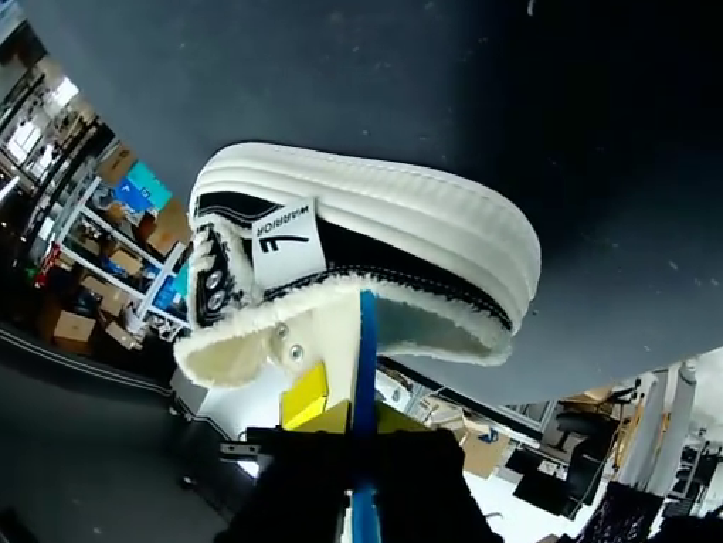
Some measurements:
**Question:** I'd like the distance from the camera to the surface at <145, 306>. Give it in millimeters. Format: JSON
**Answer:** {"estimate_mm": 2520}

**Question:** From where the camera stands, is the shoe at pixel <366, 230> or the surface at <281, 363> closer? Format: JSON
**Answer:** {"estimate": "shoe at pixel <366, 230>"}

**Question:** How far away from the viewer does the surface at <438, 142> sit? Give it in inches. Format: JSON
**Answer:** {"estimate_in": 4}

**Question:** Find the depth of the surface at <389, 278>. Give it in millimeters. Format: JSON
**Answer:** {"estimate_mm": 99}

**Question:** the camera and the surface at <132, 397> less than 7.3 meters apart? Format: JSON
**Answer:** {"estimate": true}

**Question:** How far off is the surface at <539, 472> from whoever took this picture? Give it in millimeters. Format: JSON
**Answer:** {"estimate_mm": 1953}

